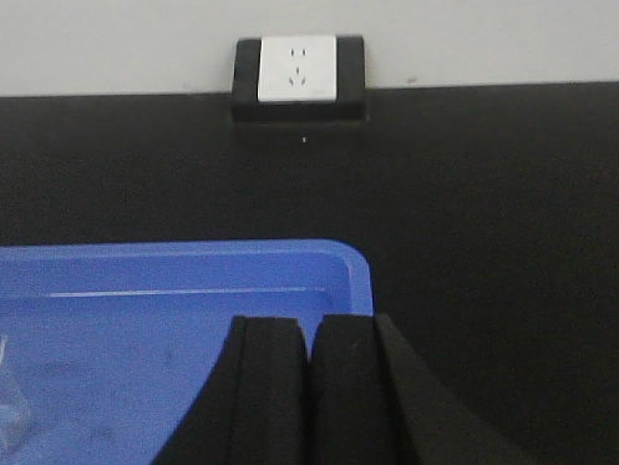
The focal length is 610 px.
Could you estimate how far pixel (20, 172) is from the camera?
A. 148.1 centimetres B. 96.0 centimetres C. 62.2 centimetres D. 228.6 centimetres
C. 62.2 centimetres
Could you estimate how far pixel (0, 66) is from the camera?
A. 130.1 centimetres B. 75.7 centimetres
B. 75.7 centimetres
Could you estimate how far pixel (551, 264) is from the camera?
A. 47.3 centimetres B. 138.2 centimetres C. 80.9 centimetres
A. 47.3 centimetres
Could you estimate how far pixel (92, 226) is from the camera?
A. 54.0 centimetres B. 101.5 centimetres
A. 54.0 centimetres
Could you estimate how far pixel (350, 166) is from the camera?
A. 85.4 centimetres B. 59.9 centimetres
B. 59.9 centimetres
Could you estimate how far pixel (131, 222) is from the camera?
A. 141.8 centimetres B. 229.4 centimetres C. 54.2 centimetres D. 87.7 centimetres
C. 54.2 centimetres
